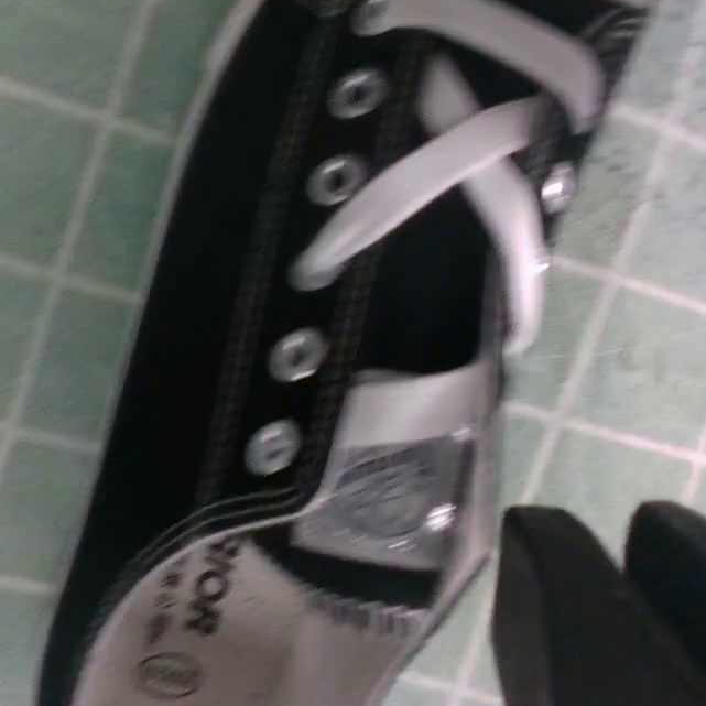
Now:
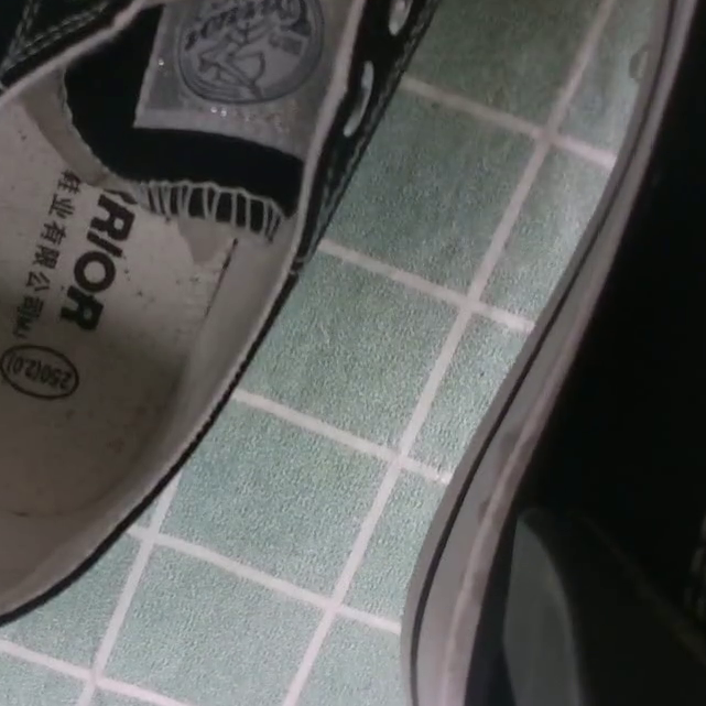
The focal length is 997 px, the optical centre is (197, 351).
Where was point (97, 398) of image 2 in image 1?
[221, 688]
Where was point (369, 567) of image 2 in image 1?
out of view
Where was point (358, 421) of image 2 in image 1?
[421, 667]
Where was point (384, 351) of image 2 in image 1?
hidden
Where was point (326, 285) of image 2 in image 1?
hidden
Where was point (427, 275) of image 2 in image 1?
hidden
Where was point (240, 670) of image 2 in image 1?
out of view
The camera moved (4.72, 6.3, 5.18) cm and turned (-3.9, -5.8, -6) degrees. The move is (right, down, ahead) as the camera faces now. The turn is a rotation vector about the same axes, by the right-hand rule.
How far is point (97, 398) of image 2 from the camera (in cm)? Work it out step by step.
In image 1: (221, 688)
Lens distortion: small
With the camera's turn undone = (221, 688) rotated by (3.9, 5.8, 6) degrees = (289, 622)
Disparity in y = 622 - 398 = 224 px
Pixels from centre = 622 - 351 = 271 px
Depth = (focal length * move down - pixels from centre * move ahead) / disparity = (997 * 6.3 - 271 * 5.18) / 224 = (6281.1 - 1403.78) / 224 = 4877.32 / 224 = 21.8 cm
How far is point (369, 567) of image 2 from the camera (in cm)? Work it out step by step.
In image 1: out of view, so can't triangulate
Depth: about 24.2 cm
